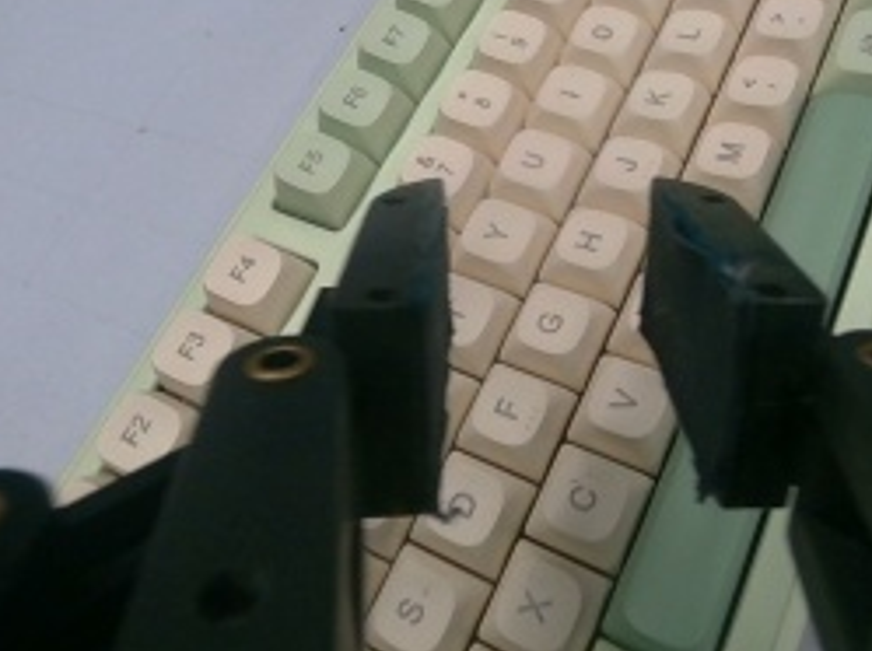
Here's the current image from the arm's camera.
1. Does the letter key located at (548, 309) have a width larger than 3cm?
no
2. Find the distance between the letter key located at (548, 309) and the camera. Roughly is fine.
15cm
3. What depth does the camera see the green space bar located at (821, 169) at? Roughly is fine.
15cm
4. How far would I have to move to get from the letter key located at (548, 309) to the green space bar located at (821, 169) in a straight line? Roughly is fine.
6cm
